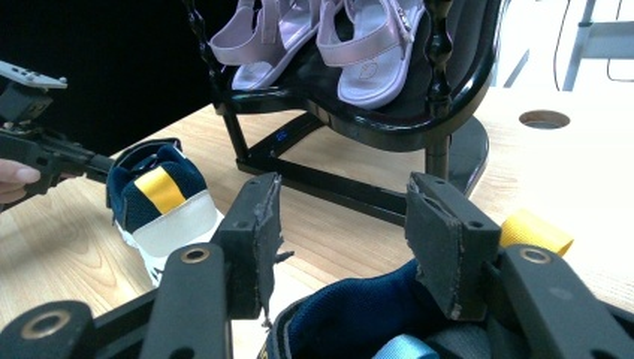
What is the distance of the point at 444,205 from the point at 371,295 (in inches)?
3.20

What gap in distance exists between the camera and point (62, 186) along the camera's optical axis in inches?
18.88

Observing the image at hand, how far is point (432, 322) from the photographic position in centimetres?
16.1

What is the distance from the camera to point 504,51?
5.129 feet

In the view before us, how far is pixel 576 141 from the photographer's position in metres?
0.332

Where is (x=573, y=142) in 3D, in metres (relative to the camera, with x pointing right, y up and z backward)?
(0.263, 0.037, -0.330)

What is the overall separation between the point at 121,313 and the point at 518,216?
133 mm

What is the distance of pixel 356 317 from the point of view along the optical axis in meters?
0.148

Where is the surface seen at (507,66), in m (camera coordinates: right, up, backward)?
(0.989, 0.581, -1.667)

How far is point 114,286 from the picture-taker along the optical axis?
29.2 cm

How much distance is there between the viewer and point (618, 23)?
1.242 meters

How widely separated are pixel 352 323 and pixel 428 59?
15.5 cm

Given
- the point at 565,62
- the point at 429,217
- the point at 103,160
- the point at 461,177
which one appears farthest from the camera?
the point at 565,62

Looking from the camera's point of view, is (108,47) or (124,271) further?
(108,47)

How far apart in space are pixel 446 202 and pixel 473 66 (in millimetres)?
177

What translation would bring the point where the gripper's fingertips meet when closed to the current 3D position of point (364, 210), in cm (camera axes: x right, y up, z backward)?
(3.6, -2.3, -19.1)

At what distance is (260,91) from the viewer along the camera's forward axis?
0.307 meters

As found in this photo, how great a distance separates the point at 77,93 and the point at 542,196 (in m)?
1.190

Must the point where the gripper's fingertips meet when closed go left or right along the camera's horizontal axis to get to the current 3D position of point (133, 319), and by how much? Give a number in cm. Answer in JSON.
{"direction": "left", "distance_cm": 4.3}

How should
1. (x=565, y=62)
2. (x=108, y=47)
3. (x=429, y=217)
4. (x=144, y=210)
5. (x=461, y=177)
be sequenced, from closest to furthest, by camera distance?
(x=429, y=217) → (x=144, y=210) → (x=461, y=177) → (x=108, y=47) → (x=565, y=62)

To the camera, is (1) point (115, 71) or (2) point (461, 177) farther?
(1) point (115, 71)

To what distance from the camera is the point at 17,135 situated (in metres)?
0.299

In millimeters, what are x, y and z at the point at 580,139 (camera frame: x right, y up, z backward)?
(273, 40, -332)

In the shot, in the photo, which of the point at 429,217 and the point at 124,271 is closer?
the point at 429,217

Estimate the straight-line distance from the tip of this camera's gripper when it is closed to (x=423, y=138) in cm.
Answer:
12.7

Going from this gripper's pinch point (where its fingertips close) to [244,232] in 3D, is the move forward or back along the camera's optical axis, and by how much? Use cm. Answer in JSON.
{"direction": "back", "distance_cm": 4.1}

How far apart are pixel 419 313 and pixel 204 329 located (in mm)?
131
